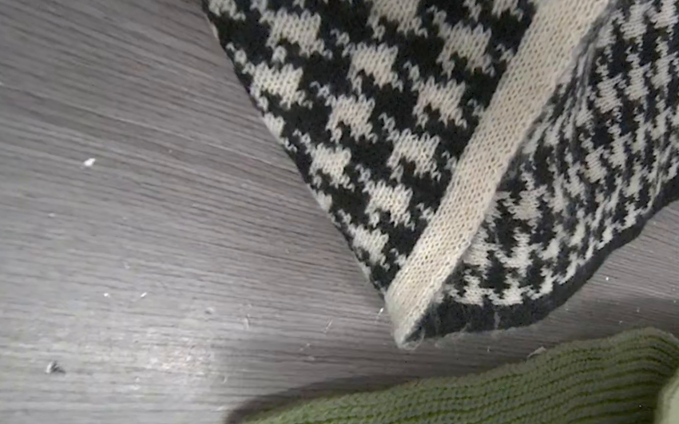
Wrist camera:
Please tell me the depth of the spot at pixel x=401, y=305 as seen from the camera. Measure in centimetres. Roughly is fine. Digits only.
20
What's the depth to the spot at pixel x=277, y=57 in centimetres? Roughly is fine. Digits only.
18
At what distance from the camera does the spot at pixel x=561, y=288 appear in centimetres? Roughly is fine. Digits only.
25
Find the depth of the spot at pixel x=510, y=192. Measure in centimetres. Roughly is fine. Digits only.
21
